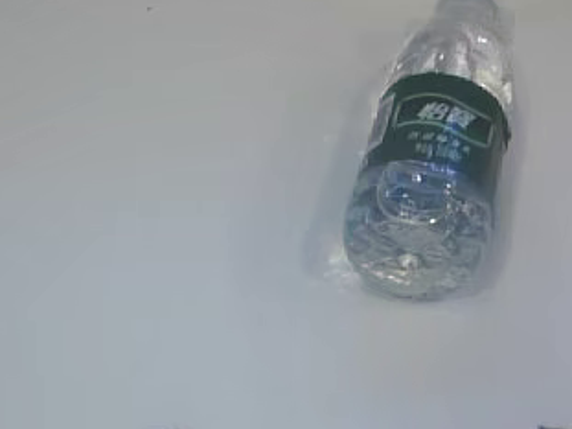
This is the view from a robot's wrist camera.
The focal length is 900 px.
How much distance lies between the desk at column 26, row 216 and the point at column 409, row 275, point to point, in centimetres? Use a full sentence.
=> Between the desk at column 26, row 216 and the point at column 409, row 275, the distance is 18.9 centimetres.
does the camera sit more than 73 centimetres from the desk at column 26, row 216
Answer yes or no.
=> No
the point at column 433, row 369 further than 20 centimetres from cam
Answer yes or no.
=> Yes
the point at column 326, row 343 vs the point at column 308, row 104, which is further away
Use a full sentence.
=> Checking the point at column 326, row 343 against the point at column 308, row 104, the farther from the camera turns out to be the point at column 308, row 104.
Can you measure the point at column 326, row 343 to the point at column 221, row 220, in centimetres? Use a full sentence.
=> As the crow flies, the point at column 326, row 343 to the point at column 221, row 220 is 8.6 centimetres.
